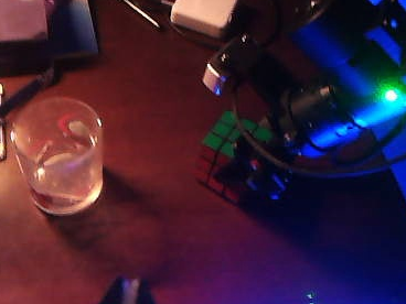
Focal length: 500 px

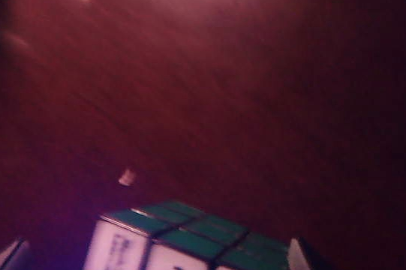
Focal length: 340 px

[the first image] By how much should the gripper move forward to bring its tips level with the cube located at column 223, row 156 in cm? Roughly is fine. About 32 centimetres, forward only.
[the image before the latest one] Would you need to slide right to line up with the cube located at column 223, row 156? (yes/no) Yes.
